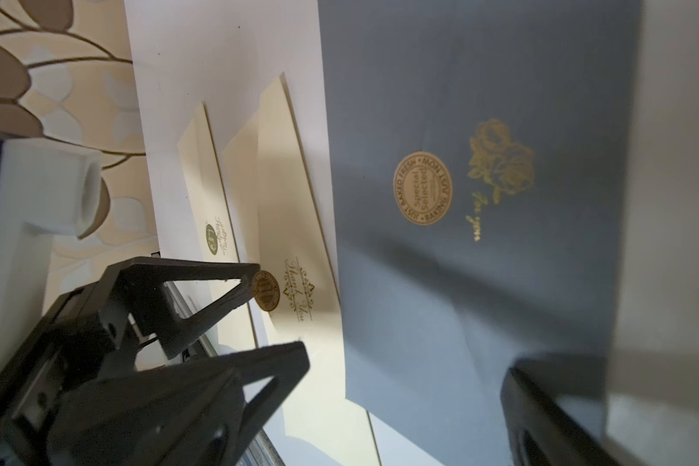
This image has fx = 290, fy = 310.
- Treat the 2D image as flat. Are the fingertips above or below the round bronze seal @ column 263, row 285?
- In the 2D image, the fingertips are below the round bronze seal @ column 263, row 285.
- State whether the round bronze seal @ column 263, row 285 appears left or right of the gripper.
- Left, as far as I can tell.
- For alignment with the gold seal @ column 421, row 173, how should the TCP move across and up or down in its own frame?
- It's 0.7 inches to the right and 2.2 inches up in the gripper's frame.
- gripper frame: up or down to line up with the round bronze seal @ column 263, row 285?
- It's down in the gripper's frame.
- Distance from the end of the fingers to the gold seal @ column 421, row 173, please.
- approx 2.8 inches
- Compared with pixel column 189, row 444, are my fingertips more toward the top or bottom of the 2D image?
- The fingertips are closer to the top edge than pixel column 189, row 444.
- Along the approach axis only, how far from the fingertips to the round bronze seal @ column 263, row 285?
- About 4.5 inches.
